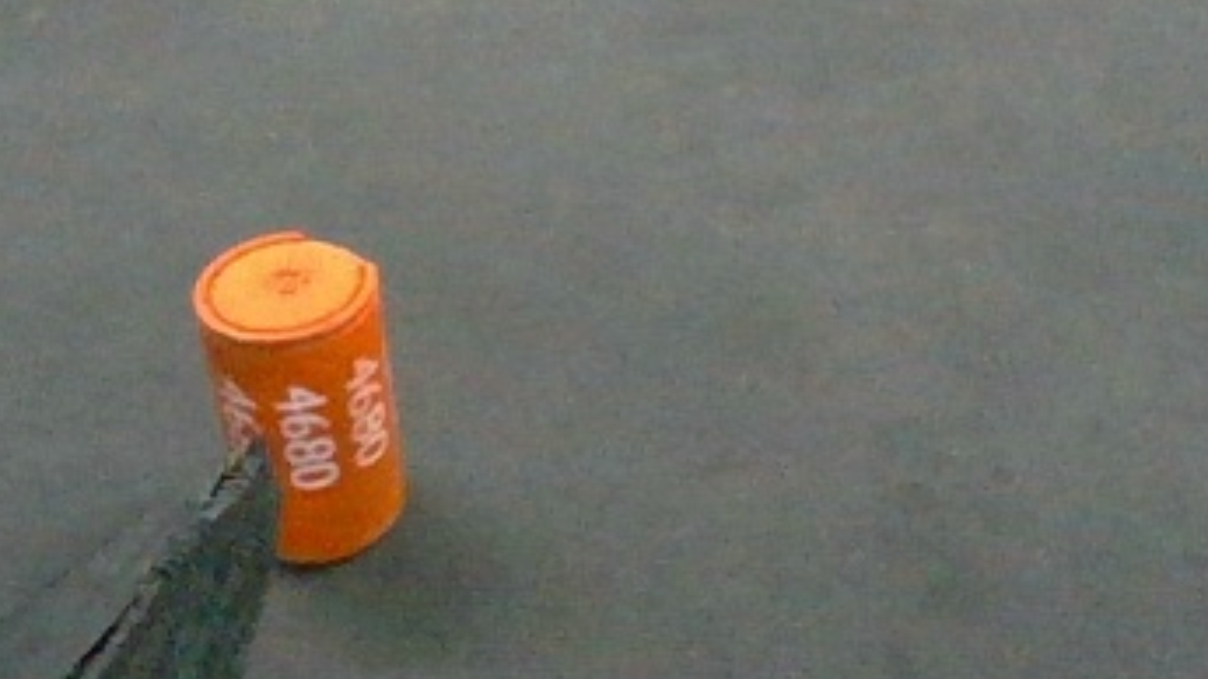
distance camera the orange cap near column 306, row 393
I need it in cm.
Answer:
approximately 34.9cm
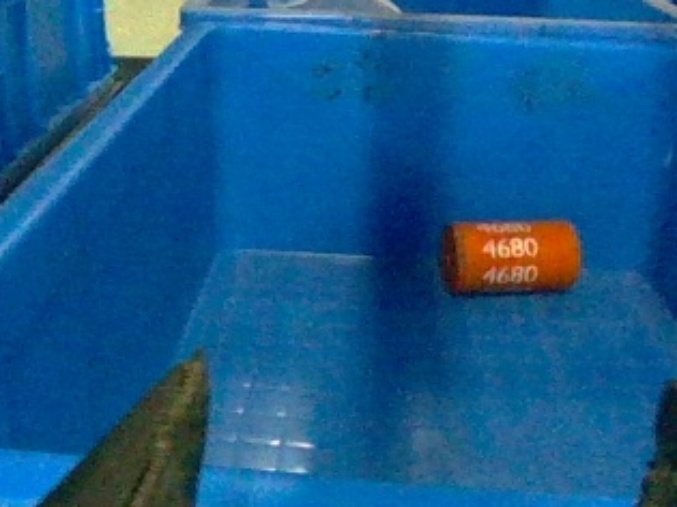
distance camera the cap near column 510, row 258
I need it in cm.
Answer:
approximately 52.7cm
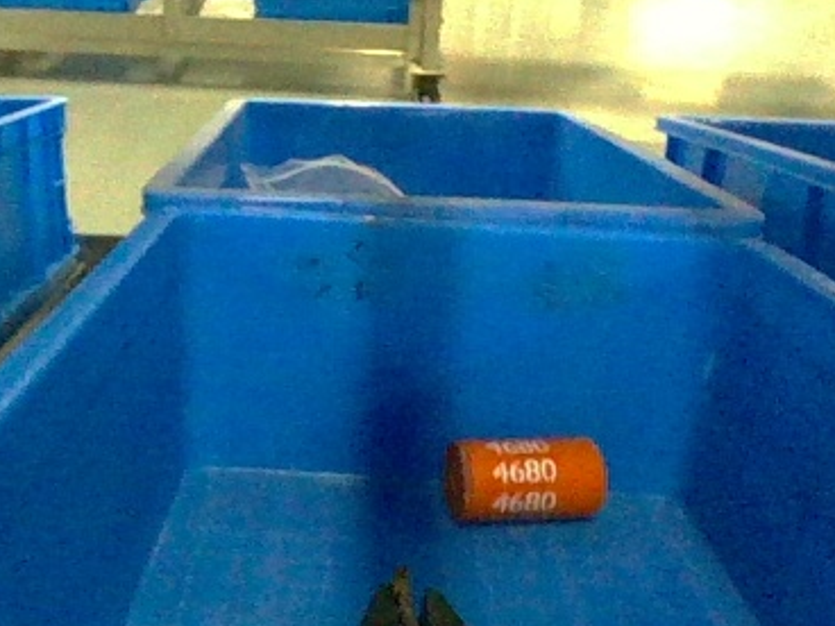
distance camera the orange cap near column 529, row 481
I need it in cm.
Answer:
approximately 48.3cm
